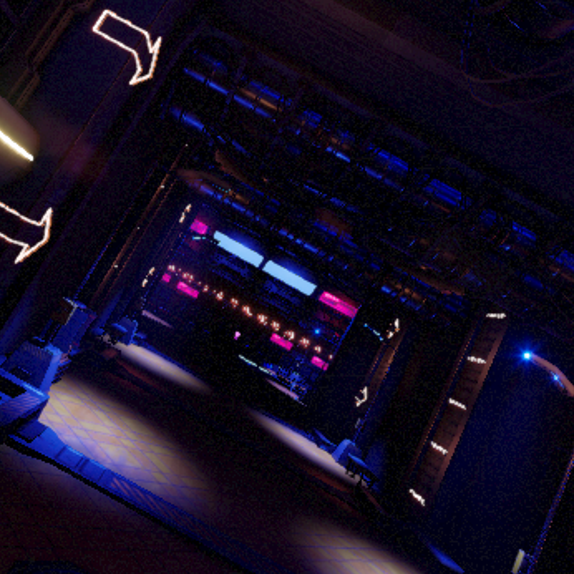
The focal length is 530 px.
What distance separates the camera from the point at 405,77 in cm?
1023

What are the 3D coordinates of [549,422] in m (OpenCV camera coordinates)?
(7.35, 3.59, 16.34)

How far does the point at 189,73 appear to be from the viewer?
12588 millimetres

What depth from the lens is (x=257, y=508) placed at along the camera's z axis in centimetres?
1328

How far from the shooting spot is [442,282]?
69.7ft

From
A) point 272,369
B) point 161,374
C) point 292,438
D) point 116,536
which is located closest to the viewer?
point 116,536

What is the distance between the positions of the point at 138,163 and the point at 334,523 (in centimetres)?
1134

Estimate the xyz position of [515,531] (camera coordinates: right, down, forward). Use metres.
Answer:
(5.98, 6.26, 15.81)

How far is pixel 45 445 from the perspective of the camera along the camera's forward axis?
9.54 m

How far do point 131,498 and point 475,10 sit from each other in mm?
10020

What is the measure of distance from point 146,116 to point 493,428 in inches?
577

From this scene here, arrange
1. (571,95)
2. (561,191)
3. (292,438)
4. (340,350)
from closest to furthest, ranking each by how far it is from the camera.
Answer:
(571,95)
(561,191)
(292,438)
(340,350)

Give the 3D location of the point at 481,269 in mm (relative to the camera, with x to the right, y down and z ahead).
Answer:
(5145, -614, 14617)

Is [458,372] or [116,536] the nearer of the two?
[116,536]

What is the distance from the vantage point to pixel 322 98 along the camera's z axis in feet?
40.8

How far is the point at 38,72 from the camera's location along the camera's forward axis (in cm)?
844

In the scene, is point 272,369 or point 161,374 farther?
point 272,369

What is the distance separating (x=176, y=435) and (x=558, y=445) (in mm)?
10290

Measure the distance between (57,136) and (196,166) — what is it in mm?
13649

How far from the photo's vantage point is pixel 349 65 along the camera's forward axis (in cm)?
1077

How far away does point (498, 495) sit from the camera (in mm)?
17060

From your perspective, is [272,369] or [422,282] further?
[272,369]

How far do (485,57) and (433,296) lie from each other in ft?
49.2
